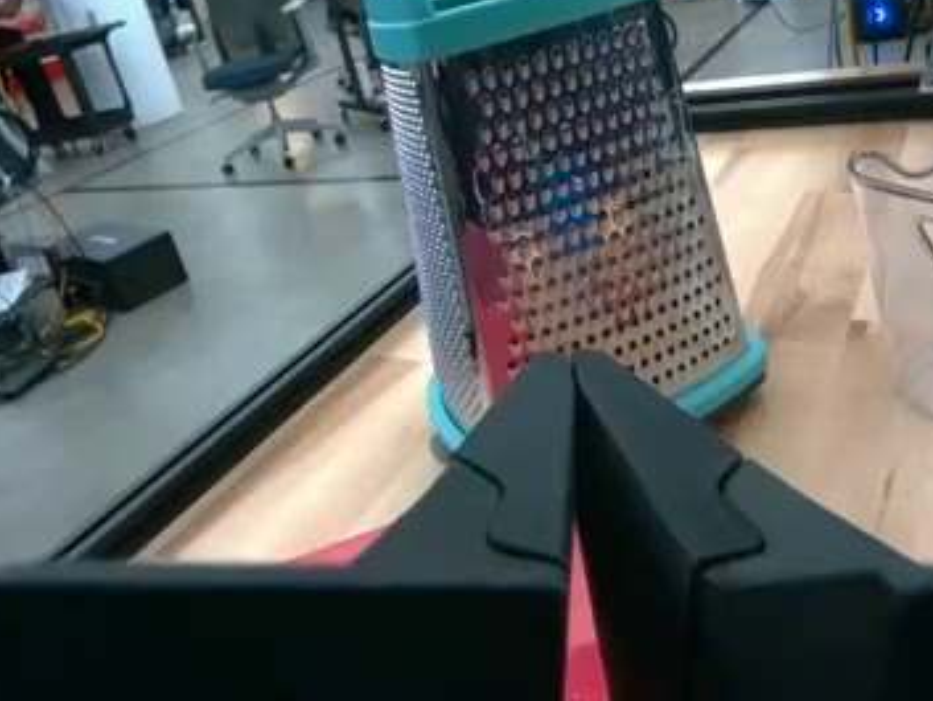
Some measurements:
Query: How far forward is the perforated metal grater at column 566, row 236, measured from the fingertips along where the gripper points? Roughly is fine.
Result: approx. 22 centimetres
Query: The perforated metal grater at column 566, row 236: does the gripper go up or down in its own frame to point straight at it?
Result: down
